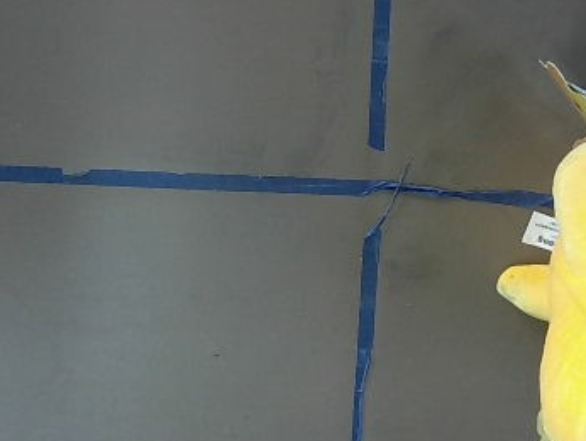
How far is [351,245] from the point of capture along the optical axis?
1.564ft

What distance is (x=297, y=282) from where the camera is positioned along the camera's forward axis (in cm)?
48.1

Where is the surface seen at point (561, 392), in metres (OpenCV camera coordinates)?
(0.113, 0.073, 0.331)

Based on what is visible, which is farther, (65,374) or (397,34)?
(65,374)

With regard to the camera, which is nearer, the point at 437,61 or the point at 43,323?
the point at 437,61

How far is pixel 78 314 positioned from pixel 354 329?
0.169 m

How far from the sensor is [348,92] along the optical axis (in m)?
0.464

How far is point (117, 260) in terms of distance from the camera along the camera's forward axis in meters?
0.484

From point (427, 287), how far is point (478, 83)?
126 millimetres

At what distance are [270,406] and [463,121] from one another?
0.691 feet

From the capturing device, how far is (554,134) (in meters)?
0.463

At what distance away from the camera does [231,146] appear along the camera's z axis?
47.1cm

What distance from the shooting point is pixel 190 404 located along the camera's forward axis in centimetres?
49.5

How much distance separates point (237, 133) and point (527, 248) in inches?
7.41

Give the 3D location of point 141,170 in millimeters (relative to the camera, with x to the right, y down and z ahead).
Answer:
(-91, -30, 475)

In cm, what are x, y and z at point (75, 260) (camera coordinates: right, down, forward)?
(-13.2, 2.4, 48.5)

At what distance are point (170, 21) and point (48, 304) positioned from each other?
0.187m

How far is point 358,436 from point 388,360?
52 millimetres

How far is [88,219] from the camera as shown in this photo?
48.1 centimetres

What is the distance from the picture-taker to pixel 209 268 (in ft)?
1.583
